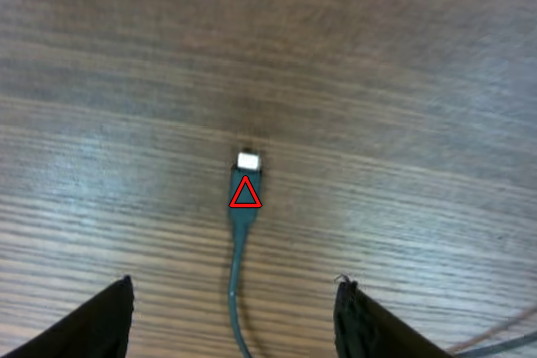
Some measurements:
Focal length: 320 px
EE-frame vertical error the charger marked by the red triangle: 1.1 centimeters up
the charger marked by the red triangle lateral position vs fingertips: 0.4 centimeters right
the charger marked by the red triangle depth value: 13.2 centimeters
